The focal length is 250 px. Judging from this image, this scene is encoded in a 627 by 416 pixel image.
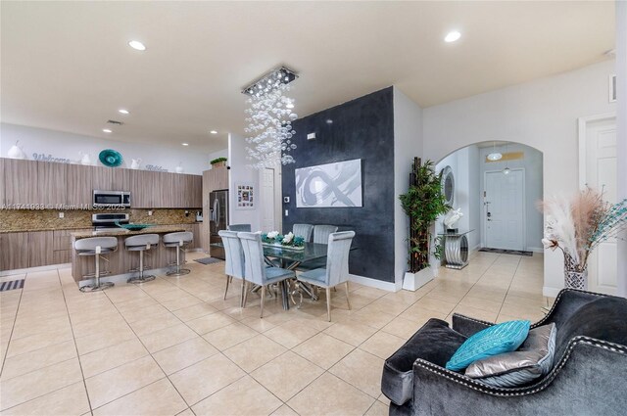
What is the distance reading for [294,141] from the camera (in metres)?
5.26

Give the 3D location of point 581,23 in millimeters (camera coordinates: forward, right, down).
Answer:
(2457, 2585, -1777)

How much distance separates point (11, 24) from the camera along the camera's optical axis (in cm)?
239

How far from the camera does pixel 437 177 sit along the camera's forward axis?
4035mm

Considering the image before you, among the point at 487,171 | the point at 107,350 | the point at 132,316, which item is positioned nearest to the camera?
the point at 107,350

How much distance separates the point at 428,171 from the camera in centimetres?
438

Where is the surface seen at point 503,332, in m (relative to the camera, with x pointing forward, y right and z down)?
(1.25, 0.93, 0.61)

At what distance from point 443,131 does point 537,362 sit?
416 centimetres

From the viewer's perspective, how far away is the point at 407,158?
13.6 feet

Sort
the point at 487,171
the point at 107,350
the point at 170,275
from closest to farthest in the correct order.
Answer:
the point at 107,350 < the point at 170,275 < the point at 487,171

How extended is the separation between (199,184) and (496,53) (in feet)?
24.4

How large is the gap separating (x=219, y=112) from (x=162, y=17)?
237cm

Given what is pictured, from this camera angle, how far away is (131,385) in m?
1.90

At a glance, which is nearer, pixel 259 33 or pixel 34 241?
pixel 259 33

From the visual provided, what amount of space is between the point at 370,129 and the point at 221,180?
395 centimetres

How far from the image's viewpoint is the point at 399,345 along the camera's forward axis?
2.39 meters

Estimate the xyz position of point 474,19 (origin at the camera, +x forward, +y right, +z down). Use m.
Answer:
(2.38, 1.51, -1.77)

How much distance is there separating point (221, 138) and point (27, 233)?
4.31 m

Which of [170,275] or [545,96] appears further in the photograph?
[170,275]

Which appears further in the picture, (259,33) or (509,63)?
(509,63)

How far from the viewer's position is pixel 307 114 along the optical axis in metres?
4.90

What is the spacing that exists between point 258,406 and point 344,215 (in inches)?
123

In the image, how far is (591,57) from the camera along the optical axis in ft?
9.95
